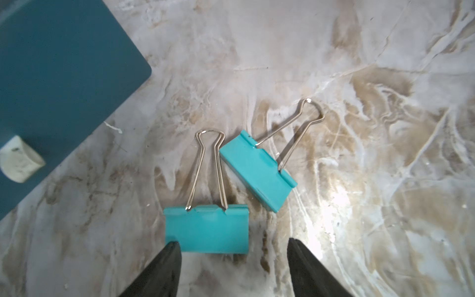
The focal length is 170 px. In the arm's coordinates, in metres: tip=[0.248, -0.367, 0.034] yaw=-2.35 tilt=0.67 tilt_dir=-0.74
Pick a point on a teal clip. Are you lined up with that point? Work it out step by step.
Teal clip: pixel (266, 178)
Going straight down, the gripper lands at: (234, 248)
Offset right in the picture ≈ 0.021 m
Offset up in the picture ≈ 0.037 m
Picture right, in the arm's axes = (cos(yaw), sin(yaw)) = (cos(-2.35), sin(-2.35)) = (-0.703, -0.711)
Picture up, in the arm's axes = (-sin(yaw), cos(yaw)) = (0.711, -0.703)
Move = offset right × picture right + offset up × picture up = 0.021 × (-0.703, -0.711) + 0.037 × (0.711, -0.703) = (0.012, -0.041) m
Target = tip + move = (0.248, -0.367) + (0.012, -0.041) = (0.260, -0.408) m
Distance to move = √(0.012² + (-0.041)²) = 0.043 m
Lined up (within 0.02 m)? 0.043 ≥ 0.02, so no
